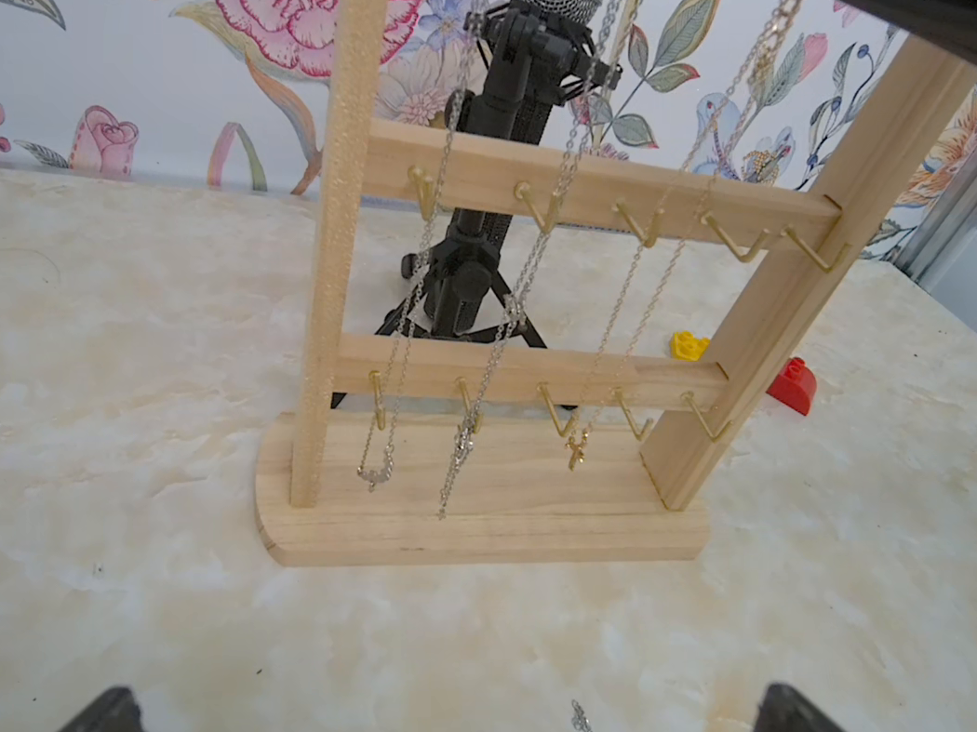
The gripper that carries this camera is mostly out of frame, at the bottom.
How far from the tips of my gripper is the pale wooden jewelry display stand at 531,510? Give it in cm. approximately 23.9 centimeters
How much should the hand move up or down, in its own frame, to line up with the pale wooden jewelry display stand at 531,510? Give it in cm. down: 12.3 centimeters
